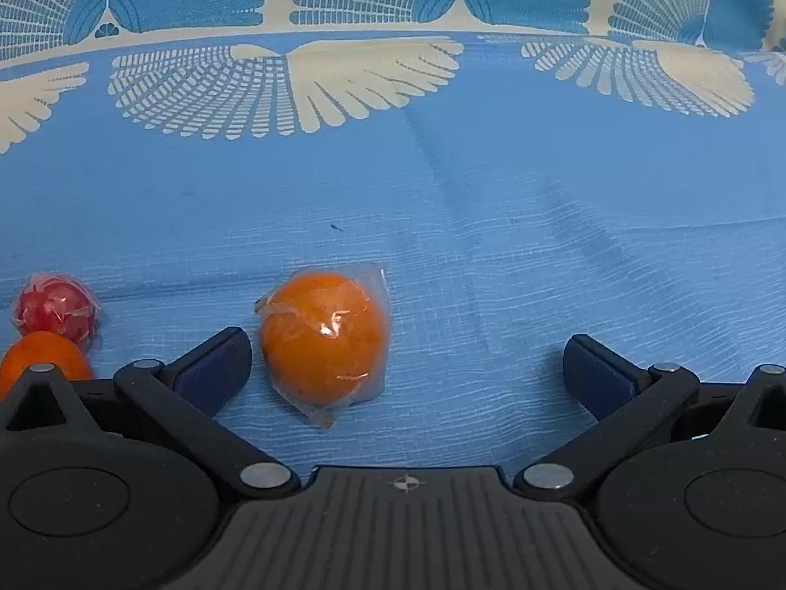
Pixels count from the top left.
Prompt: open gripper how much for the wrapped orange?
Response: I'd estimate 3.7 centimeters.

